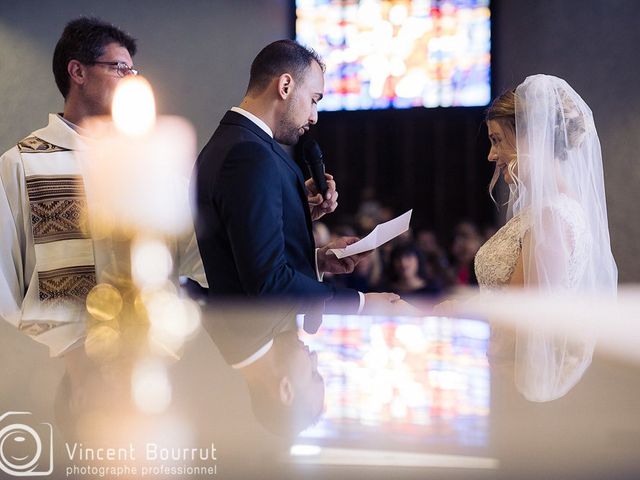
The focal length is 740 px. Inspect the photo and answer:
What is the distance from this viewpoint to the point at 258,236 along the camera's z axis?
1.57 meters

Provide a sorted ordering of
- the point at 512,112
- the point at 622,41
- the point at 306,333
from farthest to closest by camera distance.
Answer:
the point at 622,41 > the point at 512,112 > the point at 306,333

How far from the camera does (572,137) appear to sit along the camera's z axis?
217 cm

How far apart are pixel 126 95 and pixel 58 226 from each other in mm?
576

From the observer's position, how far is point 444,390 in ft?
3.49

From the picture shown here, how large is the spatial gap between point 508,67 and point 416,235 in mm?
1857

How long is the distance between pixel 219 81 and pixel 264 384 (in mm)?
4601

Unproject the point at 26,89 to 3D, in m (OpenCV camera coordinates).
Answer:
(-1.82, -0.93, 4.58)

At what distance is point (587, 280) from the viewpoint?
213 cm

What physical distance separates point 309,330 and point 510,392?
49 centimetres

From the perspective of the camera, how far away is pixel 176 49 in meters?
5.29

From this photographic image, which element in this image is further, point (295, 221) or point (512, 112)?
point (512, 112)

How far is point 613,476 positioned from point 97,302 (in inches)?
53.2

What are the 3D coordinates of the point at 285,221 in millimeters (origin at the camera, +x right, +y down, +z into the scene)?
(-81, -43, 1731)

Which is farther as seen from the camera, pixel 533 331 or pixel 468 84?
pixel 468 84

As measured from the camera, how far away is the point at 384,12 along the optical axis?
5879mm

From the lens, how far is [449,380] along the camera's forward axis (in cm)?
114

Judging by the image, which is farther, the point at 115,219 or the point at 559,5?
the point at 559,5

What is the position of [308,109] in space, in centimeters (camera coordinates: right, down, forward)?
(-3, -33, 186)

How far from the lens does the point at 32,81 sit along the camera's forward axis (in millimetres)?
4590

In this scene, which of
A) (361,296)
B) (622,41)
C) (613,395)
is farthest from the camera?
(622,41)

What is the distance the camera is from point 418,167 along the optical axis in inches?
279

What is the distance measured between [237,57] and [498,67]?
202cm
